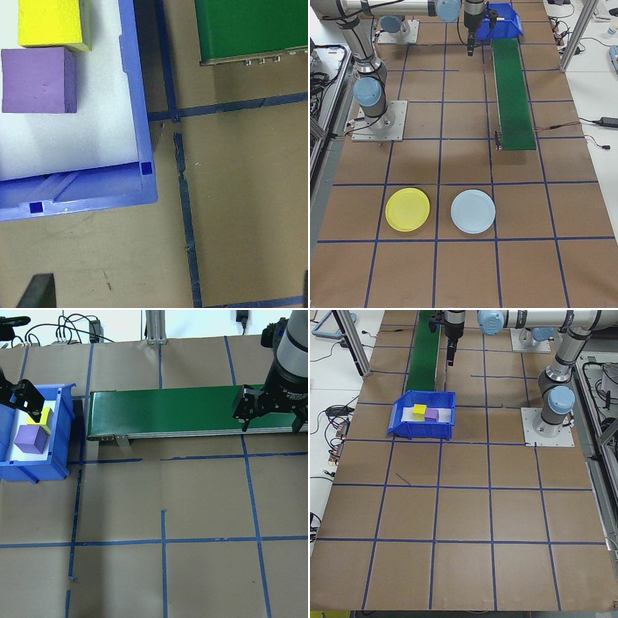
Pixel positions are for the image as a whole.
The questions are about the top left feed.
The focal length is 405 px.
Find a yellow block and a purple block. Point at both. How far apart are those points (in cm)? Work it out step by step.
Yellow block: at (47, 11), depth ~ 36.9 cm
Purple block: at (38, 79), depth ~ 37.2 cm
Difference across the image ~ 6.2 cm
Depth difference = 37.2 - 36.9 = 0.3 cm
Total distance = sqrt(difference across the image**2 + depth difference**2) = sqrt(6.2**2 + 0.3**2) = 6.2 cm
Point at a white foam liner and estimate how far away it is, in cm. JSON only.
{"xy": [99, 58], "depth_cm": 43.5}
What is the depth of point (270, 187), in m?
0.472
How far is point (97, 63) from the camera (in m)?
0.435
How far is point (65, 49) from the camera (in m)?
0.376
